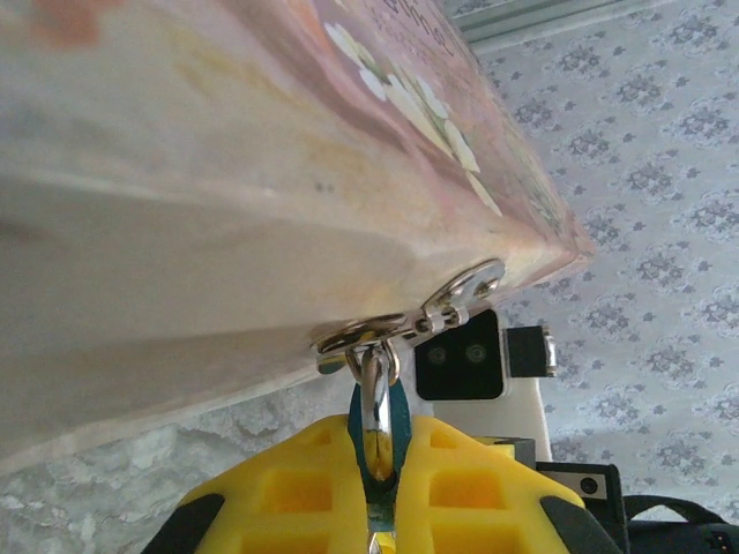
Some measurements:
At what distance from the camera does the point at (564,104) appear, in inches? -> 23.4in
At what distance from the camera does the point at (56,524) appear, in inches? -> 6.5in
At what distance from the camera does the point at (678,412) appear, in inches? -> 20.8in
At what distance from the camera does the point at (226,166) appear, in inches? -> 1.9in
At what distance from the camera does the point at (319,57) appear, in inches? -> 2.6in
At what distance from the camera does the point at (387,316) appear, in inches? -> 3.2in
